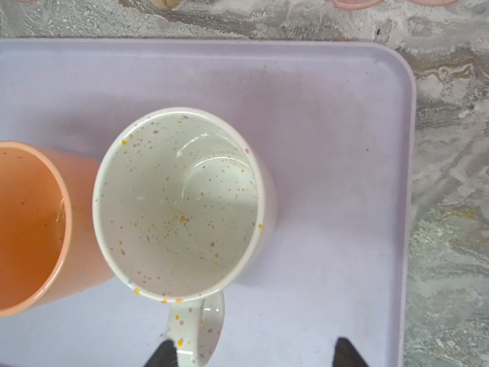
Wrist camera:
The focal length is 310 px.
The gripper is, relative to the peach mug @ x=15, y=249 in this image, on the right.
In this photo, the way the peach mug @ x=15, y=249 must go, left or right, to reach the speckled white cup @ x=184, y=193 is right.
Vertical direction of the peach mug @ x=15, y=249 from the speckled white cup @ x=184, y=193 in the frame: down
